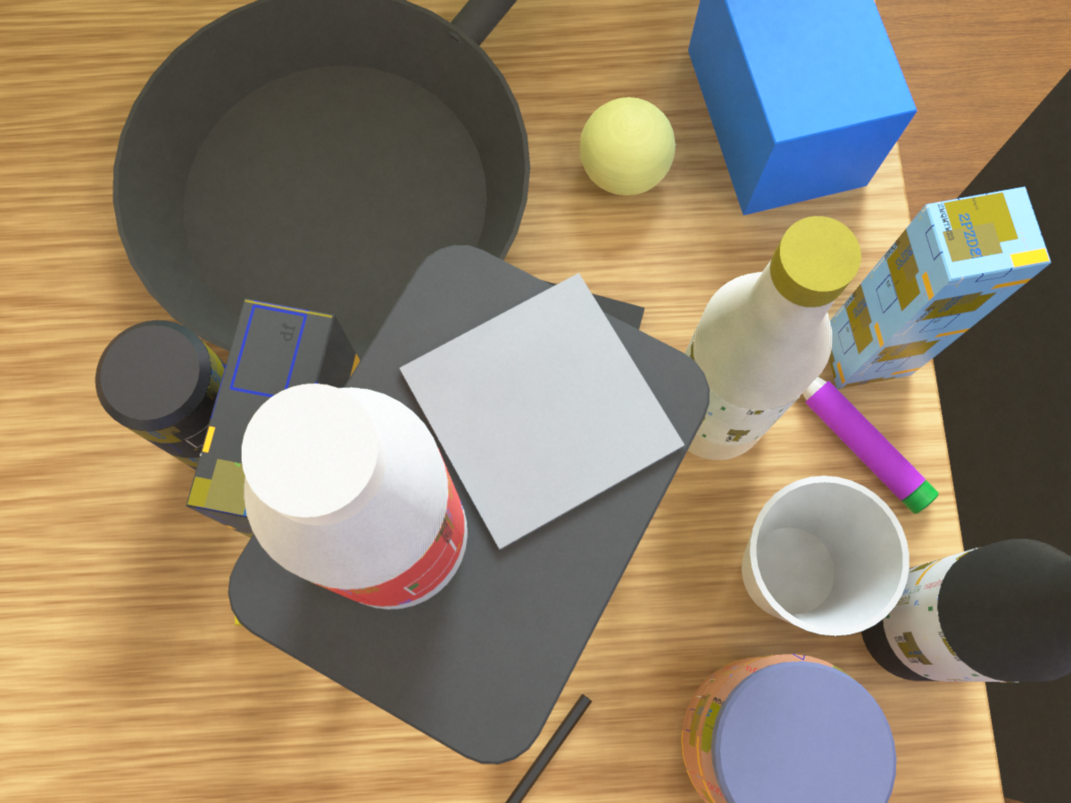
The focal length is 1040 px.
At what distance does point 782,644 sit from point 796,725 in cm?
10.4

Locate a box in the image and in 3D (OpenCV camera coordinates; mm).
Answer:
[799, 95], at (142, -165, 559)

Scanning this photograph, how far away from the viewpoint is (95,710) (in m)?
0.563

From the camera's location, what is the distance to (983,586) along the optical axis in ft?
1.412

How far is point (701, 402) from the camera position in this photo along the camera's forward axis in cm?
37.4

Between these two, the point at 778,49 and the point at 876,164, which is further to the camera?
the point at 876,164

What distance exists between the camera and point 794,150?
1.856 ft

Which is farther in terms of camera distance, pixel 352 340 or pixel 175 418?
pixel 352 340

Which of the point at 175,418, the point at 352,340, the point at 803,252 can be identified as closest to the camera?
the point at 803,252

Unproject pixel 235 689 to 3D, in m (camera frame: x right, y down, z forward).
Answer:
(-0.164, 0.157, 0.566)

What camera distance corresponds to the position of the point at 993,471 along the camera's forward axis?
1.278m

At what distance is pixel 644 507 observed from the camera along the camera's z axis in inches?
14.33

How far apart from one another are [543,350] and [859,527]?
0.247m

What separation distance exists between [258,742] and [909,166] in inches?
51.85

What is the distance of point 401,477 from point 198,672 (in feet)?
1.230

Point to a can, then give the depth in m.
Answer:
(161, 385), 0.471 m

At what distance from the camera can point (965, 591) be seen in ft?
1.441

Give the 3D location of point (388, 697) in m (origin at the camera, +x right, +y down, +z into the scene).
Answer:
(-0.049, 0.099, 0.348)

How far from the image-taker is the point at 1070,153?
1065mm
